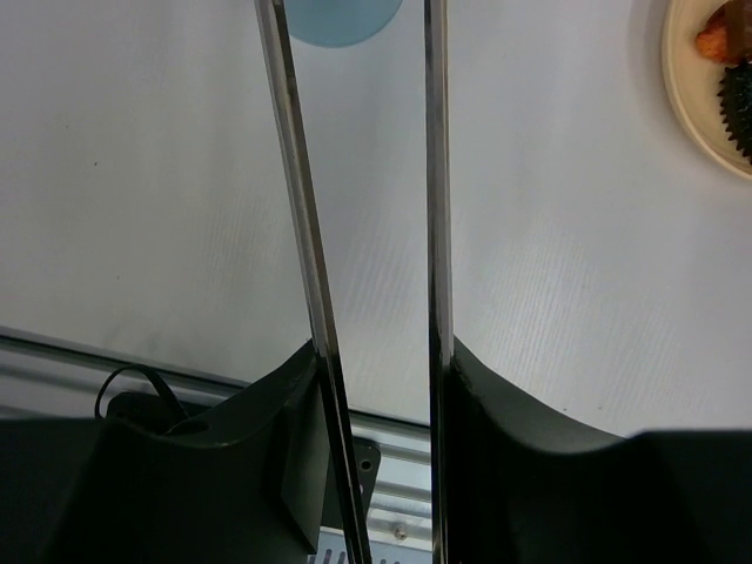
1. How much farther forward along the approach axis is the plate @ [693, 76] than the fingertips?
0.239 metres
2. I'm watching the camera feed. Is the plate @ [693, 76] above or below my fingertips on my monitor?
above
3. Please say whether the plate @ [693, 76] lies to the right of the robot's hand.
yes
